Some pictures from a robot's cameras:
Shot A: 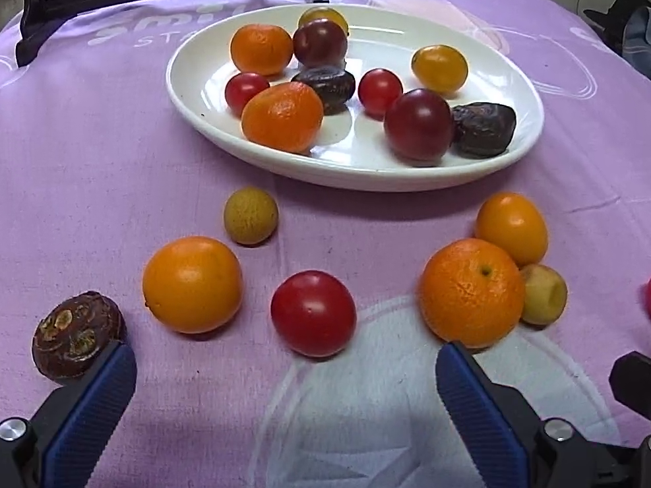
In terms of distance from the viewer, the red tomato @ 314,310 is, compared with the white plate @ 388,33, closer.
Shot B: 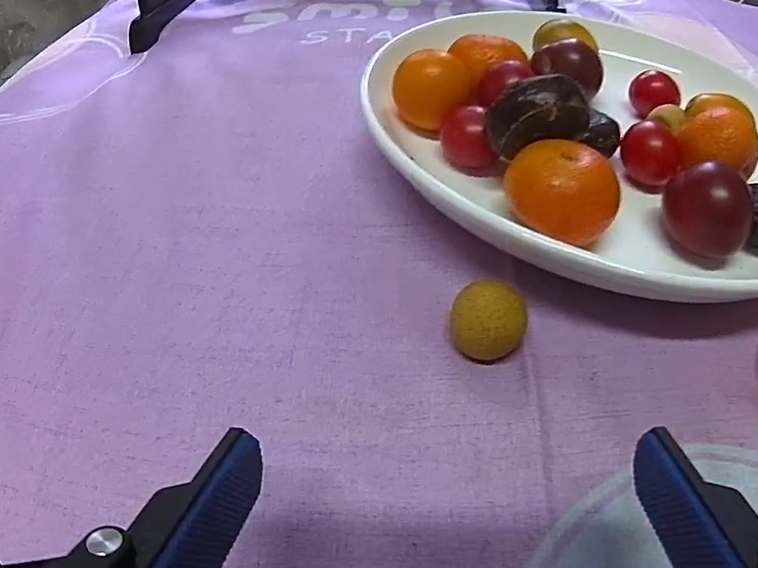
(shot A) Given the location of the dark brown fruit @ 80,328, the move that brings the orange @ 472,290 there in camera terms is 14.6 centimetres left, 1.5 centimetres down and 0.2 centimetres forward.
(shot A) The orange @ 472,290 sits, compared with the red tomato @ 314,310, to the right in the photo.
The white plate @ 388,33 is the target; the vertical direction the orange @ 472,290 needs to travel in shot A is up.
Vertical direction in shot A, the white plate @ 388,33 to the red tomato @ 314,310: down.
